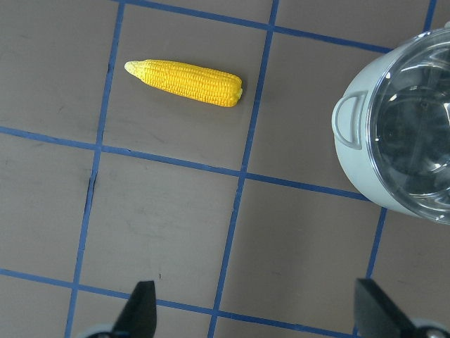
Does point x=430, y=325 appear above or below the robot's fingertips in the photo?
Below.

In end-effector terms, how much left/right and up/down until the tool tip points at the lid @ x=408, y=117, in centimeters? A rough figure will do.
26 cm to the right, 10 cm up.

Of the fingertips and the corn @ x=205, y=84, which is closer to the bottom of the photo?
The fingertips.

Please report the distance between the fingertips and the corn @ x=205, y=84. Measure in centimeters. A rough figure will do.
37 cm.

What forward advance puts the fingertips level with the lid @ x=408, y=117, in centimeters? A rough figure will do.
34 cm.

